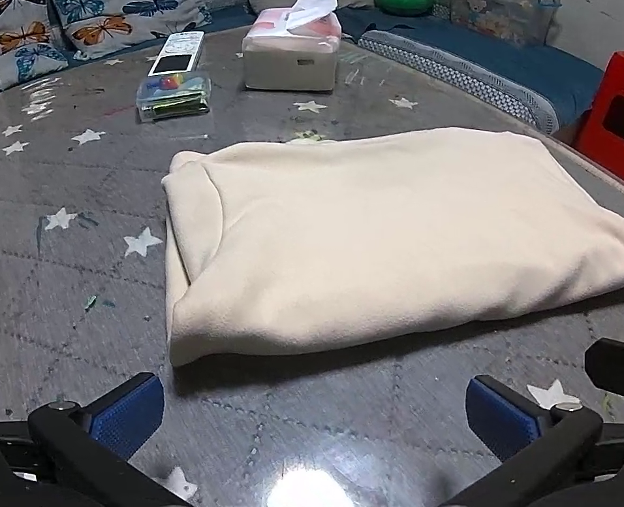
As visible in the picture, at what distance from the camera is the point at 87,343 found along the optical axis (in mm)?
212

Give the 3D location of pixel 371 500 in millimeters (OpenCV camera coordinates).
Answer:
(22, 91, 163)

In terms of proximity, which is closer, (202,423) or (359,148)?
(202,423)

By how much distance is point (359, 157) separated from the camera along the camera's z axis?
0.30 metres

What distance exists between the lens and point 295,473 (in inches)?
6.72

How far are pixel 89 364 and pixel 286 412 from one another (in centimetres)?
9.4

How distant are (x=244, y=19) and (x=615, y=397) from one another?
6.848ft

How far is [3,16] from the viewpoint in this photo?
54.15 inches

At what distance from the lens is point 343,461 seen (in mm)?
175

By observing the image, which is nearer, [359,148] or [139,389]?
[139,389]

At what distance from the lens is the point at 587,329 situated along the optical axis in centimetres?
22.7

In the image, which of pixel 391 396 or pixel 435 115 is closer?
pixel 391 396

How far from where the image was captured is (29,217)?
288 millimetres

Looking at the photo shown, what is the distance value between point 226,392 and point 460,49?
1.71 m

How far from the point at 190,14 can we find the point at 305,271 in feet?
6.32

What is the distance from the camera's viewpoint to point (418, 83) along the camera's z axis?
0.48m

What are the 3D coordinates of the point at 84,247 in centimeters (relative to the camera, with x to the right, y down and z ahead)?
(-13.4, -0.4, 26.5)

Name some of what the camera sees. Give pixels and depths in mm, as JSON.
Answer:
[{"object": "thick rectangle", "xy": [377, 240], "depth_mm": 236}]
